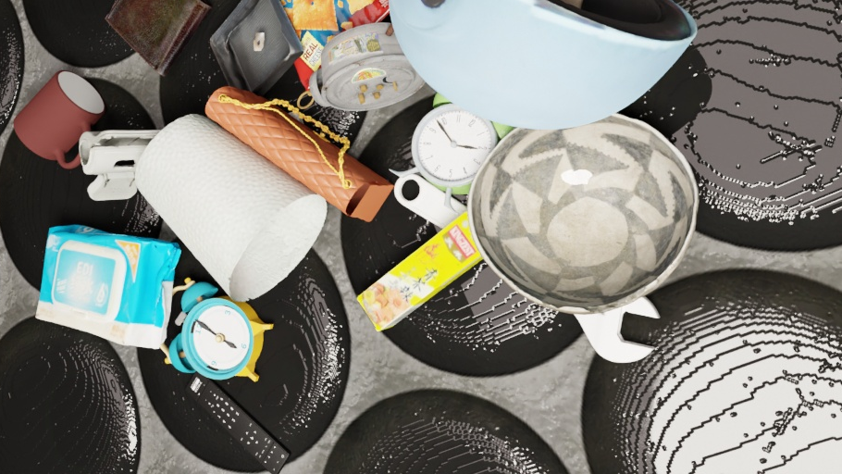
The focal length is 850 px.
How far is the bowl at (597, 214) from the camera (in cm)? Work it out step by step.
Endpoints: (467, 211), (698, 211)
Real size ≈ 19.4 cm
Size in the image = 698 - 467 = 231 px
Depth = focal length · real size / size in the image = 850 · 19.4 / 231 = 71.4 cm
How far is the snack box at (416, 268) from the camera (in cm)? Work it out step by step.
Endpoints: (366, 314), (472, 236)
Real size ≈ 12.4 cm
Size in the image = √((472 - 366)² + (314 - 236)²) = 132 px
Depth = focal length · real size / size in the image = 850 · 12.4 / 132 = 79.8 cm
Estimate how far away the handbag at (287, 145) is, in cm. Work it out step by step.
Endpoints: (215, 89), (382, 207)
Real size ≈ 19.8 cm
Size in the image = √((382 - 215)² + (207 - 89)²) = 204 px
Depth = focal length · real size / size in the image = 850 · 19.8 / 204 = 82.5 cm
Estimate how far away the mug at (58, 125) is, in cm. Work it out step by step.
Endpoints: (78, 74), (39, 157)
Real size ≈ 10.8 cm
Size in the image = √((78 - 39)² + (157 - 74)²) = 92 px
Depth = focal length · real size / size in the image = 850 · 10.8 / 92 = 99.8 cm
